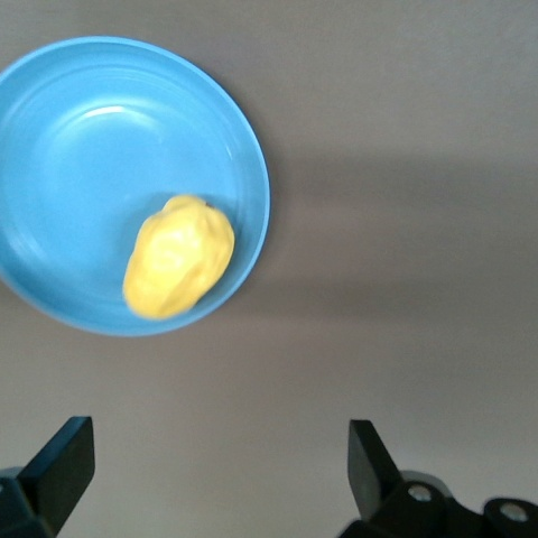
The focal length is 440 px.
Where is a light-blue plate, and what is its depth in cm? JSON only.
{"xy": [62, 168], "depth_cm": 29.4}
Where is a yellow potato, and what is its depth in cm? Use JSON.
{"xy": [178, 256], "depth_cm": 27.4}
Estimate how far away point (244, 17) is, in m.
0.268
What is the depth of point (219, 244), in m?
0.284
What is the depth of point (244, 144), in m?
0.292
